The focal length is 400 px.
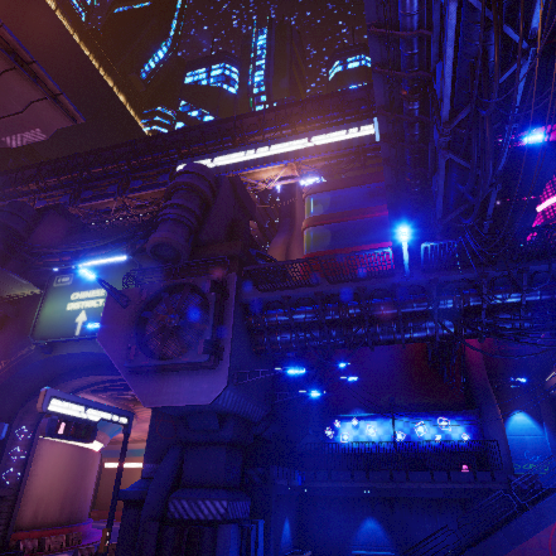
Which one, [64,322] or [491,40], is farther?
[64,322]

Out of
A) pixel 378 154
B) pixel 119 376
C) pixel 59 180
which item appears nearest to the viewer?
pixel 119 376

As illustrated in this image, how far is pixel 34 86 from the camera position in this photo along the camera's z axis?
10245mm

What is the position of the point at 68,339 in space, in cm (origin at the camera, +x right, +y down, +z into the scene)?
(-1358, 405, 2657)

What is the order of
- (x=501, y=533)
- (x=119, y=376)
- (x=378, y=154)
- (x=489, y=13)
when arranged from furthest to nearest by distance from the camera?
(x=378, y=154), (x=119, y=376), (x=501, y=533), (x=489, y=13)

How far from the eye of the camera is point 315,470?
88.4 ft

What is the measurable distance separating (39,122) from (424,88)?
42.8 ft

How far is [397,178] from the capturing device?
20812 millimetres

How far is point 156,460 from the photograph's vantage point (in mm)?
21654

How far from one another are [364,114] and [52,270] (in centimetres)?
3831

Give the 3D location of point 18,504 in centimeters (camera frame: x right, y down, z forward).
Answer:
(-1819, 1596, 2841)

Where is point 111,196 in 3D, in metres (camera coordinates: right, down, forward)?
(-23.11, -11.35, 57.37)

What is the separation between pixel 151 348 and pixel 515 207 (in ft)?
69.7

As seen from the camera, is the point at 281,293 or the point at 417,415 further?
the point at 417,415

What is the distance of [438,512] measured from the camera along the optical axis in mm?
23631

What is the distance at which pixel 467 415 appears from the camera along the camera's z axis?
31.2 meters

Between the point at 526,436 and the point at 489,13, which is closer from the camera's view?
the point at 489,13

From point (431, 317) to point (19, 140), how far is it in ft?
54.8

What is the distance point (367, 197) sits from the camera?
149ft

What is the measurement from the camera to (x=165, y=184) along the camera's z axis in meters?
55.0

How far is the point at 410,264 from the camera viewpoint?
2718 cm

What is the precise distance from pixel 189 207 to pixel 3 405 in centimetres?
1899

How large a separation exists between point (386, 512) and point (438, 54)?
80.8 feet
